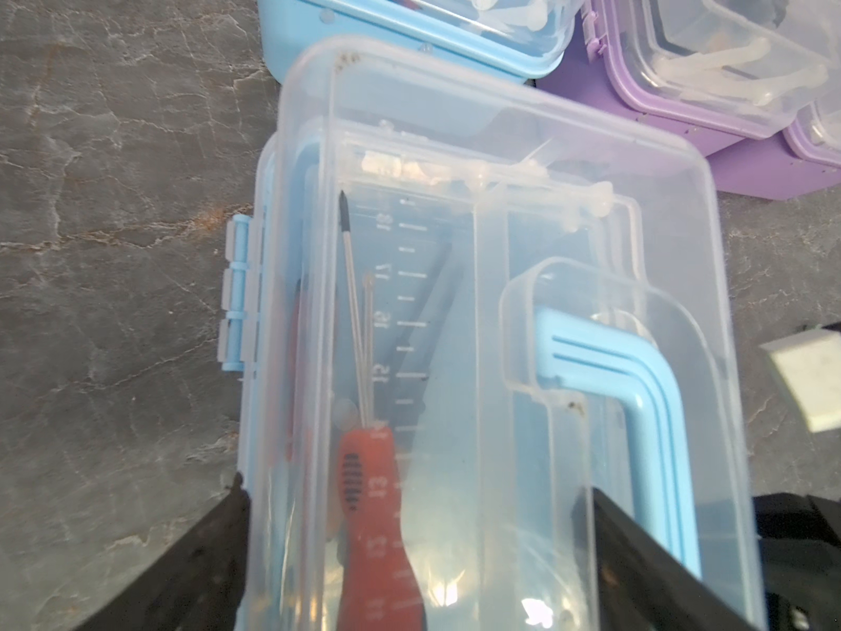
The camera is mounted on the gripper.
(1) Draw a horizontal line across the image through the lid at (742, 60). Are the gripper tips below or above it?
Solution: below
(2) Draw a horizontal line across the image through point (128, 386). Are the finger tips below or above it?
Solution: below
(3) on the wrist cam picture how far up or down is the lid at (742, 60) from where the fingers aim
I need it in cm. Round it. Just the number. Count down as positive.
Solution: -12
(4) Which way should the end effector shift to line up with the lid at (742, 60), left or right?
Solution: right
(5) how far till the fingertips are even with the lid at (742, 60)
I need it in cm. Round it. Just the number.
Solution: 17
